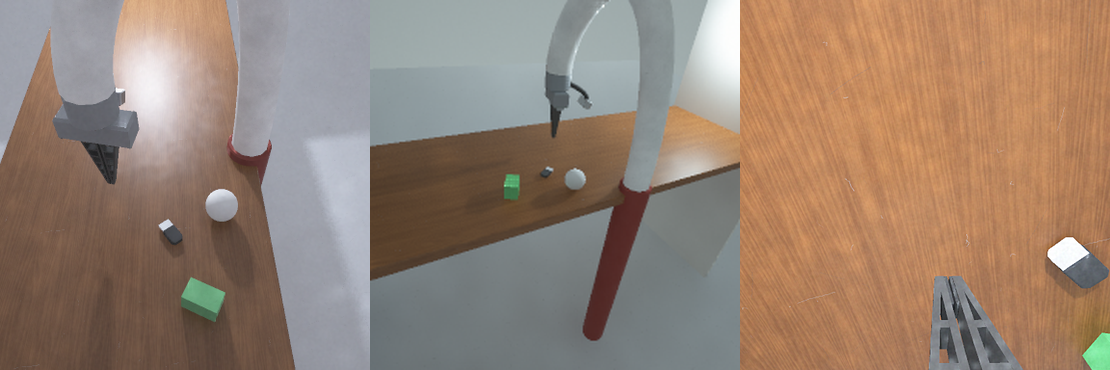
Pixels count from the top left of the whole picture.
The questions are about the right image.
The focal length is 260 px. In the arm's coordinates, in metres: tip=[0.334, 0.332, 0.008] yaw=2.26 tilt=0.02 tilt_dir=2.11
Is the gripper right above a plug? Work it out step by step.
Plug: at (1078, 263)
Spot straight below the gripper: (926, 211)
Offset right in the picture ≈ 0.107 m
Offset up in the picture ≈ -0.038 m
Picture right, in the arm's axes = (cos(yaw), sin(yaw)) = (cos(2.26), sin(2.26)) = (-0.636, 0.772)
Picture up, in the arm's axes = (-sin(yaw), cos(yaw)) = (-0.772, -0.636)
Move = offset right · picture right + offset up · picture up = 0.107 · (-0.636, 0.772) + (-0.038) · (-0.772, -0.636) = (-0.039, 0.107) m
New position = tip + move = (0.334, 0.332) + (-0.039, 0.107) = (0.295, 0.439) m
Length of the move = √((-0.039)² + 0.107²) = 0.114 m
Lined up (within 0.02 m)? 0.114 ≥ 0.02, so no
